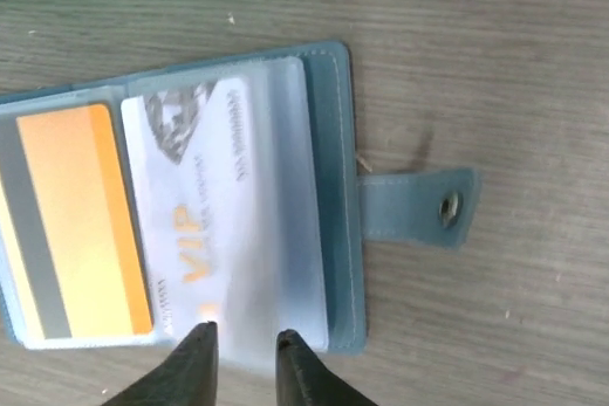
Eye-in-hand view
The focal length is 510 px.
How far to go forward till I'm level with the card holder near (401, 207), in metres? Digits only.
0.041
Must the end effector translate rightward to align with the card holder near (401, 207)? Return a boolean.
True
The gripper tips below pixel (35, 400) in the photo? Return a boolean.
False
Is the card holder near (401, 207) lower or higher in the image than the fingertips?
Higher
